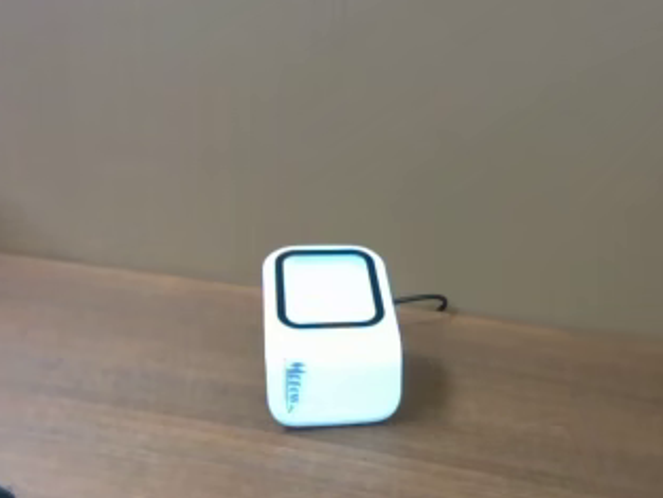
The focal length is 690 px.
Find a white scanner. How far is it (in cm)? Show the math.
Position in the image: (333, 335)
Edge pixels: (266, 338), (400, 333)
Size in the image = sqrt((400 - 266)^2 + (338 - 333)^2) = 134 px
Actual size ≈ 8.7 cm
Depth = focal length * actual size / size in the image = 690 * 8.7 / 134 = 44.8 cm
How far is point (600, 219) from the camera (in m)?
0.583
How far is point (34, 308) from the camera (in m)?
0.599
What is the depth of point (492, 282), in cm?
62.7
